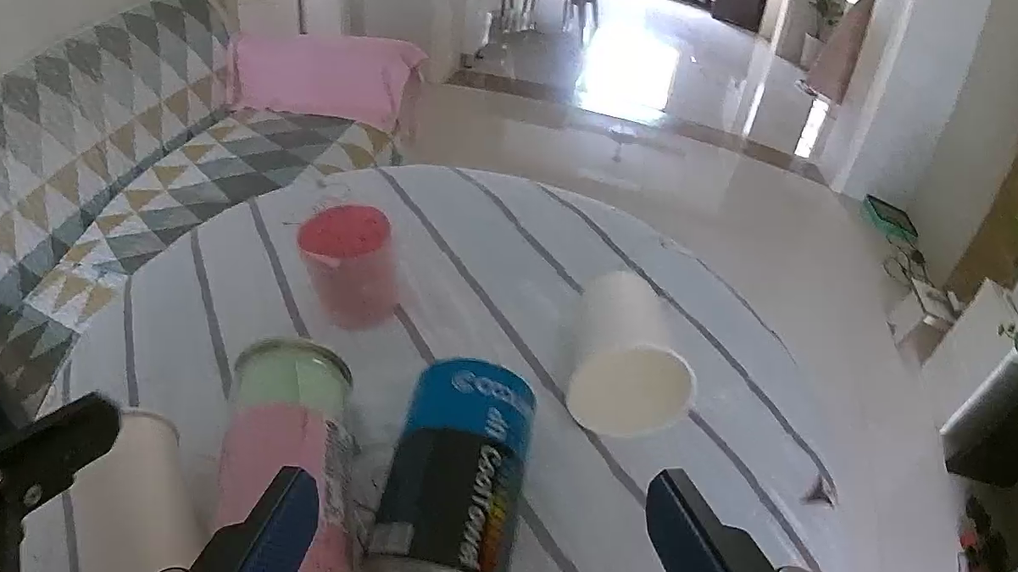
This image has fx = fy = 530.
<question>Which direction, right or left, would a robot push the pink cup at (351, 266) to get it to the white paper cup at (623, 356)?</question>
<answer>right</answer>
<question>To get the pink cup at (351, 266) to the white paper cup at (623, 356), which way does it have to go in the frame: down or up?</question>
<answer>down</answer>
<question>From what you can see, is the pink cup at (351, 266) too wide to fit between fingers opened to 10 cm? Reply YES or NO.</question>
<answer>NO</answer>
